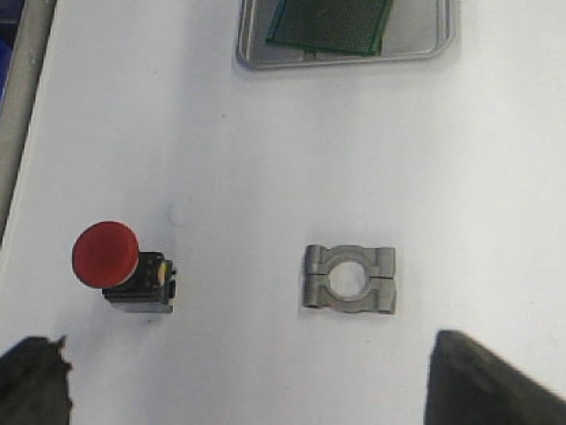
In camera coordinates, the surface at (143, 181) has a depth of 458 millimetres.
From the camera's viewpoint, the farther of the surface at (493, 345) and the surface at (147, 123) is the surface at (147, 123).
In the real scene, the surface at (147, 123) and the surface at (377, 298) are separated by 209 millimetres, point to point.
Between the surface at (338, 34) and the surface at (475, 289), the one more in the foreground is the surface at (475, 289).
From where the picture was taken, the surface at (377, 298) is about 387 millimetres away.
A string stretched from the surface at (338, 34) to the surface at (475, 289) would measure 198 millimetres.
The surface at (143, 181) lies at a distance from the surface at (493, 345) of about 246 millimetres.
